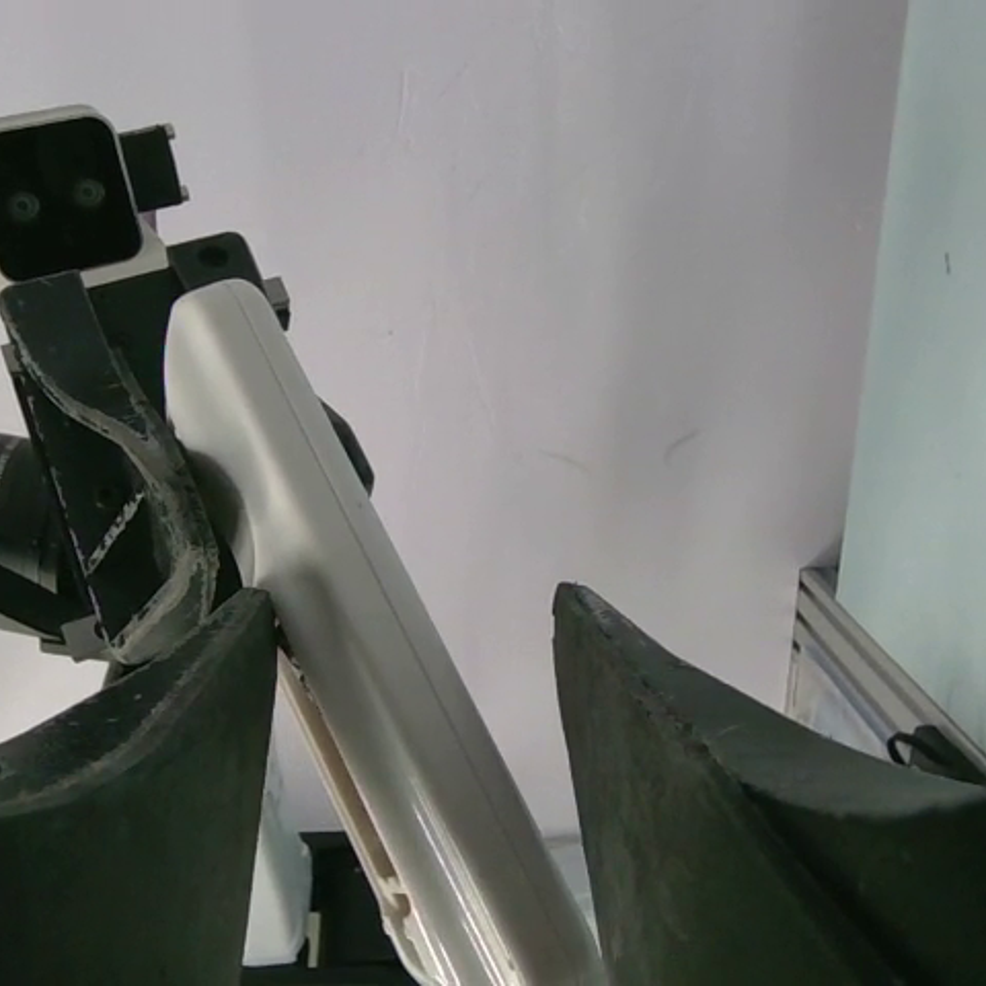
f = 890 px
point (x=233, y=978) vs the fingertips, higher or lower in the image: Lower.
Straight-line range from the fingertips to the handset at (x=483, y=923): 5 cm.
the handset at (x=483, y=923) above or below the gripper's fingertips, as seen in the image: Below.
